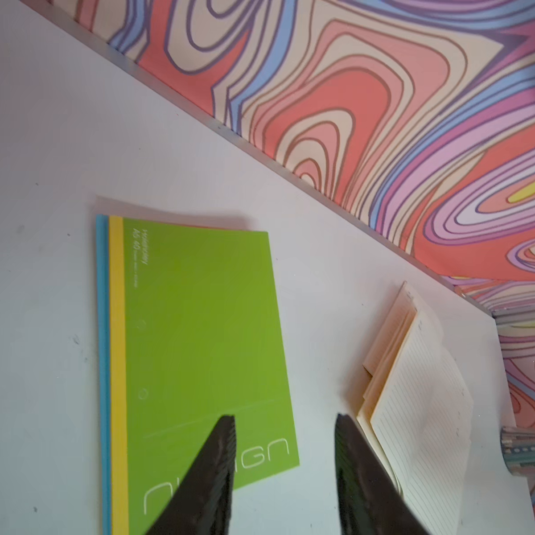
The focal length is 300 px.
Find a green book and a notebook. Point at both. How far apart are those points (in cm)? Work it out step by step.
Green book: pixel (187, 307), depth ≈ 25.0 cm
Notebook: pixel (413, 418), depth ≈ 40.4 cm
Difference in the image plane ≈ 30.2 cm
Depth difference = 40.4 - 25.0 = 15.4 cm
Distance = sqrt(difference in the image plane^2 + depth difference^2) = sqrt(30.2^2 + 15.4^2) = 33.9 cm
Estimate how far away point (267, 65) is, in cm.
33.3
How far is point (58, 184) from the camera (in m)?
0.24
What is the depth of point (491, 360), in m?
0.69
